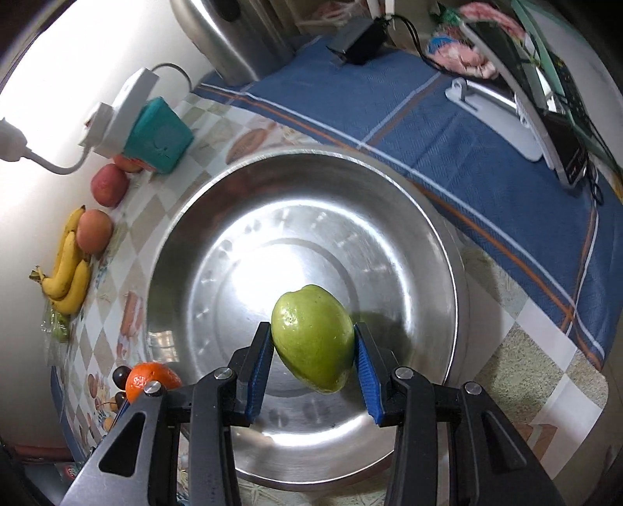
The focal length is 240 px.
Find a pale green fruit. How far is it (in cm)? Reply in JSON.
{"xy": [310, 324], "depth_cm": 9.9}
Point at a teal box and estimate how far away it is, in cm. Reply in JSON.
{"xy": [159, 139], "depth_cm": 21.5}
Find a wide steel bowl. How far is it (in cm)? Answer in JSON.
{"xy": [288, 218], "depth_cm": 17.7}
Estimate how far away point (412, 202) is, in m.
0.118
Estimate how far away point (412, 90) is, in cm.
17.6
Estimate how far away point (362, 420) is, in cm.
12.5
